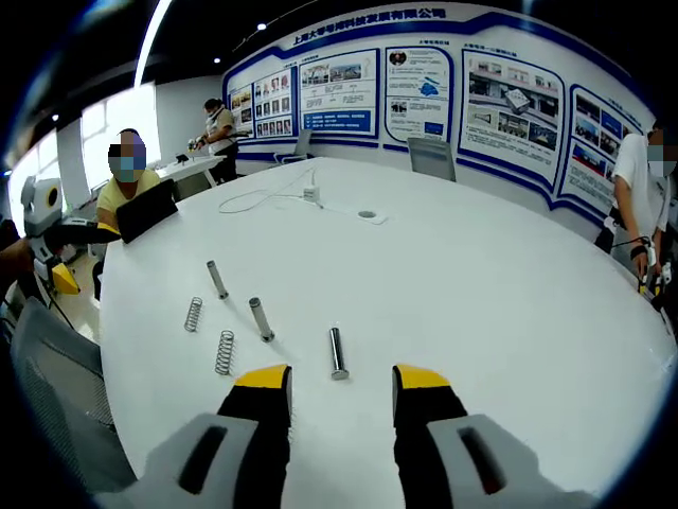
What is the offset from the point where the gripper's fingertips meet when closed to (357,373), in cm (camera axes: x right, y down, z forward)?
(1.0, 4.7, 7.4)

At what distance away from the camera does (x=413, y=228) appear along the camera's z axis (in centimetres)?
45.4

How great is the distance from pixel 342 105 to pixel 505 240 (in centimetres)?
237.9

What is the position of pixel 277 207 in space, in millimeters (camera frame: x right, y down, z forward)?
(-172, -144, 552)

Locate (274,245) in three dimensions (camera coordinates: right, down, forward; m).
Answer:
(-0.124, -0.031, 0.395)

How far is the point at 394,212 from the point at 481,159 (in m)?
1.664

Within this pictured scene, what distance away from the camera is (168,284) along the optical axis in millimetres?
296

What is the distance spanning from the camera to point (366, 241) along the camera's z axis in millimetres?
406

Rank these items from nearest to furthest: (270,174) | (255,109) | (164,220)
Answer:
(164,220) < (270,174) < (255,109)

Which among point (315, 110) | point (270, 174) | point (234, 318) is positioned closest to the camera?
point (234, 318)

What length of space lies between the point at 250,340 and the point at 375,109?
2.367 metres

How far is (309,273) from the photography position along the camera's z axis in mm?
329

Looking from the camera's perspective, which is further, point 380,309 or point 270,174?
point 270,174

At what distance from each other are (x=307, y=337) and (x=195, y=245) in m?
0.344

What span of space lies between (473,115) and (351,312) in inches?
79.85

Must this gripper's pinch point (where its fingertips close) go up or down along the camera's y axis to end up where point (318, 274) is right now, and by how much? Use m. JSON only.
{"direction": "up", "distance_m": 0.045}

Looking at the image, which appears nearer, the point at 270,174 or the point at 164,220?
the point at 164,220

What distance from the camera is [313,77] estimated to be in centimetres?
202.2

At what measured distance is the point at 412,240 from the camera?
41.3cm

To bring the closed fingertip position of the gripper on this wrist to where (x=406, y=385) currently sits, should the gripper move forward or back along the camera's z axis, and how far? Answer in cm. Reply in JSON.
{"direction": "back", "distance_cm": 4.6}

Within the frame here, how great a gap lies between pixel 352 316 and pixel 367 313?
0.062ft

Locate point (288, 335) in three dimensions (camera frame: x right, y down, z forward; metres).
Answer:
(-0.061, 0.082, 0.237)

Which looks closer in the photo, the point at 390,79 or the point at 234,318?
the point at 234,318

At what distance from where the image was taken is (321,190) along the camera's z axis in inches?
26.12

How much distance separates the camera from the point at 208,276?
319mm

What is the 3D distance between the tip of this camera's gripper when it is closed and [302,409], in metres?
0.091

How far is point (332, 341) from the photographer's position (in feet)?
0.727
